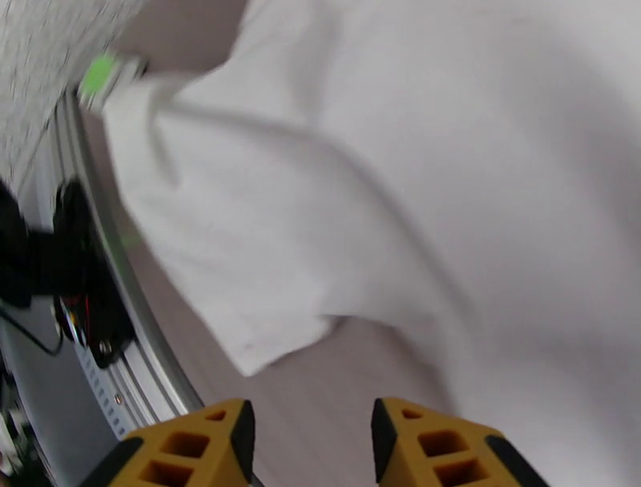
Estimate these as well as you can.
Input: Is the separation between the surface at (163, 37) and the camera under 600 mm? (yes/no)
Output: Yes.
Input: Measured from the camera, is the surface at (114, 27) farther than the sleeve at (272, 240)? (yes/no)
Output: Yes.
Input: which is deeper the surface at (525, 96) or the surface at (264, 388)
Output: It's the surface at (264, 388).
